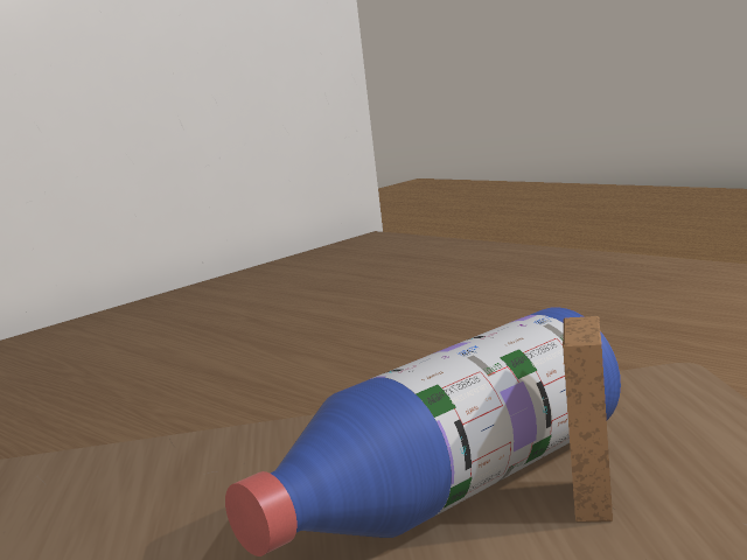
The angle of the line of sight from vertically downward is 76 deg.
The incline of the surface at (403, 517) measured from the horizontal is 64 deg.
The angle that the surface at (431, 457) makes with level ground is 77 deg.
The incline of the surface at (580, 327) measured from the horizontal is 0 deg.
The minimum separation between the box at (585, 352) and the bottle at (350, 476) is 0.7 centimetres.
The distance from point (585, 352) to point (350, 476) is 10.7 centimetres.
